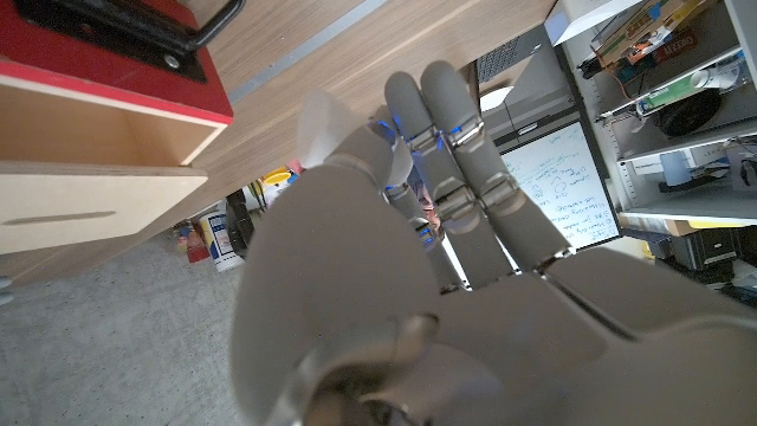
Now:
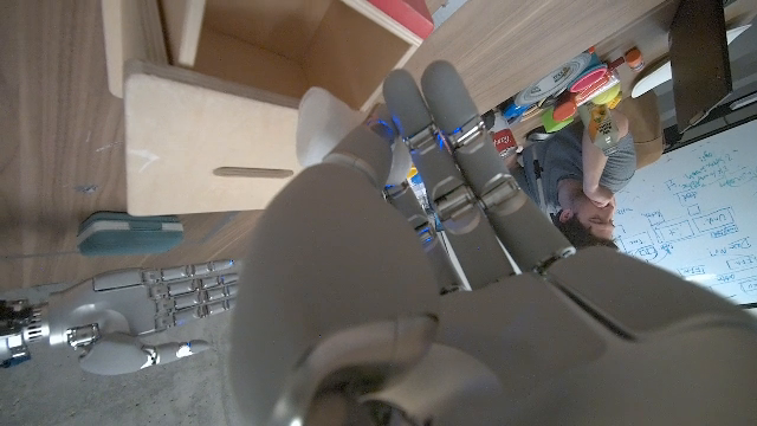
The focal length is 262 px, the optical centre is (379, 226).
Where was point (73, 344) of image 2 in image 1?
out of view
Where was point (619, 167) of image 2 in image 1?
hidden
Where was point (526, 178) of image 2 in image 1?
hidden
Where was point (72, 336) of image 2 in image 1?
out of view
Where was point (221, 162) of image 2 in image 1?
[16, 216]
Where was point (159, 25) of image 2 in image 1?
out of view
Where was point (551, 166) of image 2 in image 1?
hidden
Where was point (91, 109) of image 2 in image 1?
out of view
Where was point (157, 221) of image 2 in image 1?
out of view
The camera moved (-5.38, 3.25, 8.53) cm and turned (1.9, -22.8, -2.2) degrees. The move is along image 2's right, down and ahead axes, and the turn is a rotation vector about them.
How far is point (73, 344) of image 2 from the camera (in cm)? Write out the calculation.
Match in image 1: out of view, so can't triangulate
Depth by eye ≈ 30.5 cm
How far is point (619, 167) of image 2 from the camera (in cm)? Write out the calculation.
Match in image 1: hidden, so can't triangulate
Depth by eye ≈ 100.0 cm
